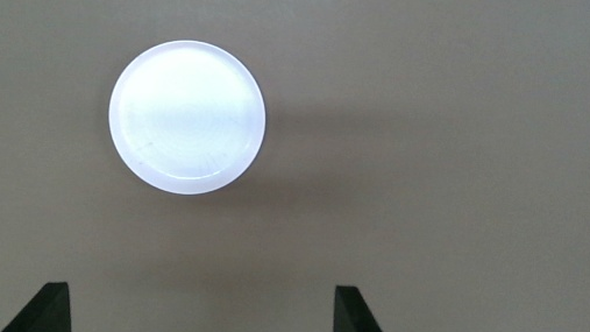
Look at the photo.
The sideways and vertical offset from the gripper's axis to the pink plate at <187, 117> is 4.3 centimetres left and 3.4 centimetres up.
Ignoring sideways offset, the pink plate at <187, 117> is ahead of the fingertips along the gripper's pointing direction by 38.9 centimetres.
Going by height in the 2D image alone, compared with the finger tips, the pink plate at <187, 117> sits higher.
